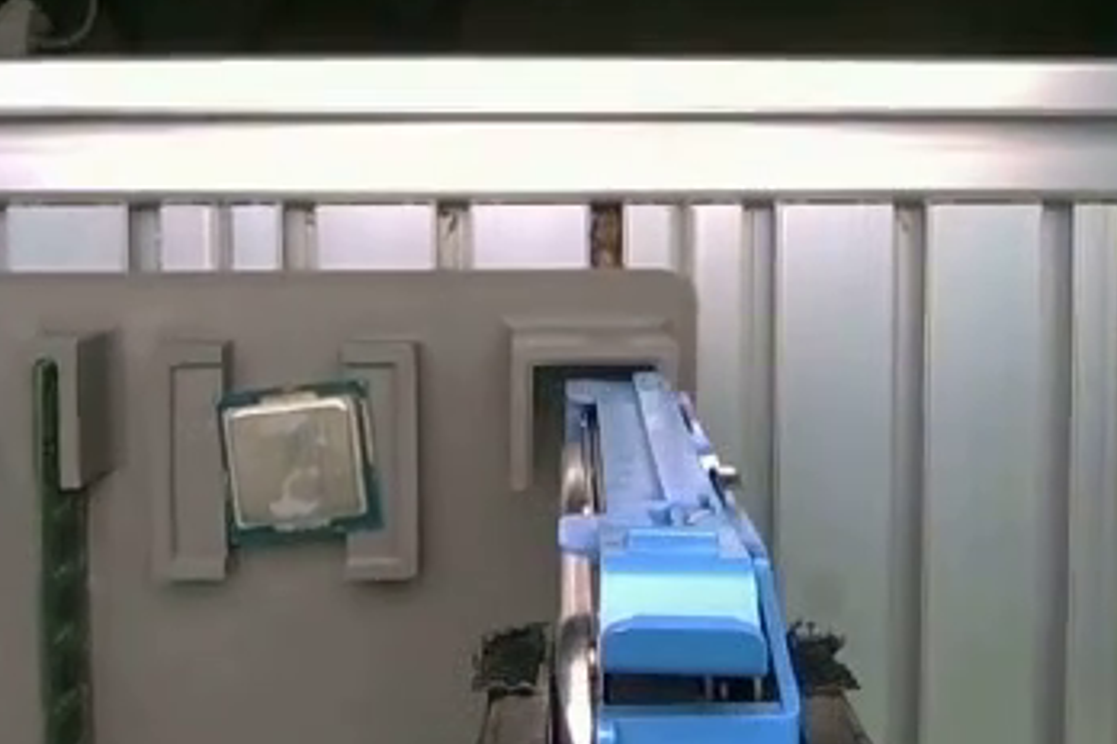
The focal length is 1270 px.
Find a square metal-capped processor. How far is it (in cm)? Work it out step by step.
Pixel: (296, 463)
Edges: (291, 391), (304, 534)
Span in pixels = √((304 - 291)² + (534 - 391)²) = 144 px
Physical span ≈ 3.6 cm
Depth = focal length × physical span / span in pixels = 1270 × 3.6 / 144 = 31.8 cm
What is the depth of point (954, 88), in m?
0.333
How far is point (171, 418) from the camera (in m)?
0.312
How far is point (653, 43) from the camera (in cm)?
116.5
